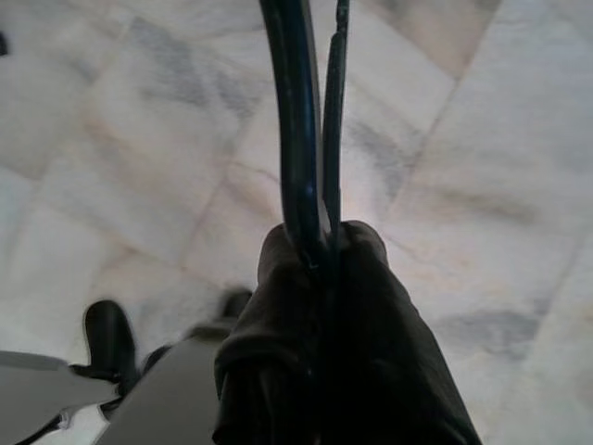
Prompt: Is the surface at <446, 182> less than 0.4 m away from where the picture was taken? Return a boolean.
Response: false

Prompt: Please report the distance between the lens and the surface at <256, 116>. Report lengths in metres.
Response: about 0.643 m

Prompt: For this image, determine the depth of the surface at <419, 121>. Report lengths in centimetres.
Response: about 65.1 cm

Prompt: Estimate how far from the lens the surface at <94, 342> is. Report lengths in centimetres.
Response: about 59.2 cm

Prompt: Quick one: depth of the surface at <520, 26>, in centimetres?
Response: about 67.4 cm

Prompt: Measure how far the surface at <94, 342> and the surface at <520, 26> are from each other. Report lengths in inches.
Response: about 36.0 in

